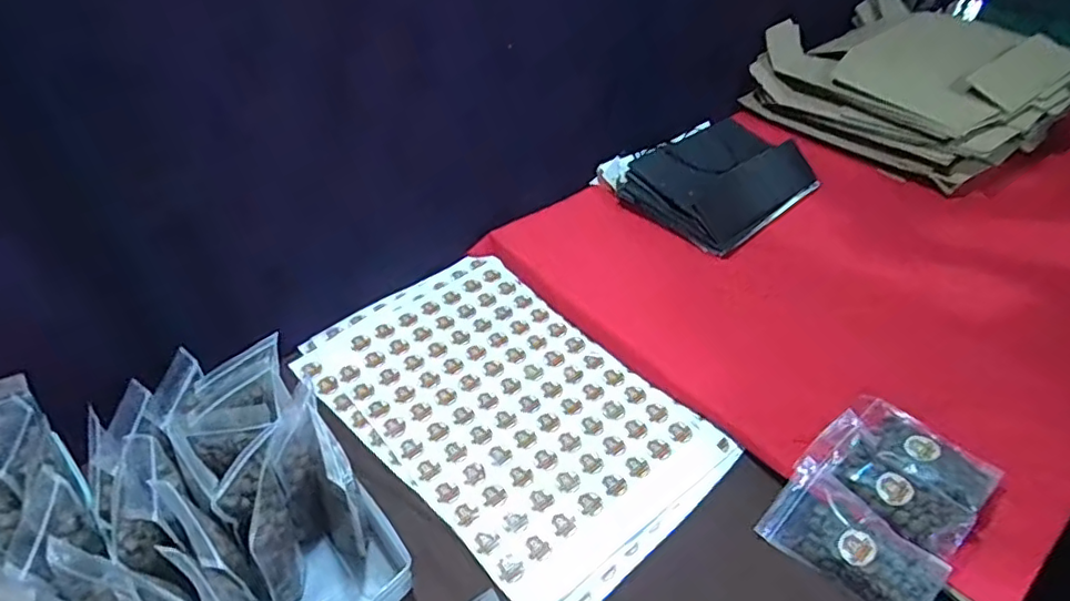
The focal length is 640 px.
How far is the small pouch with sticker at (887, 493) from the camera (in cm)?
69.3
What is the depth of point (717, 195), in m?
1.067
